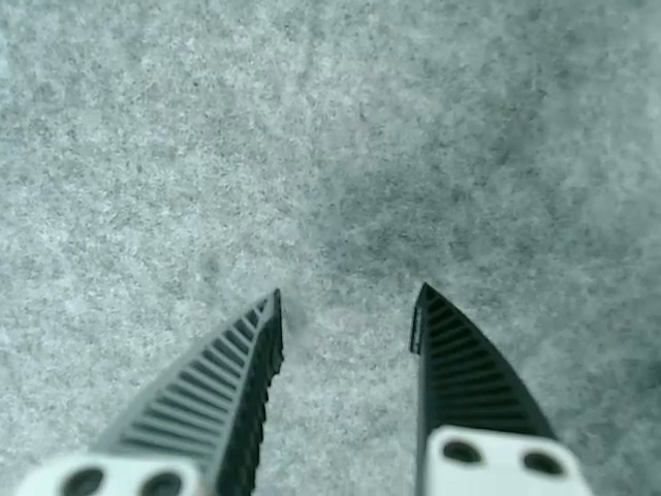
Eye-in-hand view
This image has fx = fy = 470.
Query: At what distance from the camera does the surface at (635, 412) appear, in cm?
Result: 16.5 cm
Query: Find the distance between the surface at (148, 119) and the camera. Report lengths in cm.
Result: 14.8 cm
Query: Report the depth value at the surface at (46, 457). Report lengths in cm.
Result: 17.4 cm
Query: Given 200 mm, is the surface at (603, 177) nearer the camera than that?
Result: yes
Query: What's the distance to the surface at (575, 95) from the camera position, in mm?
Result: 142 mm
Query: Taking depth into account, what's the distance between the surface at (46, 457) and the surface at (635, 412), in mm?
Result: 215 mm
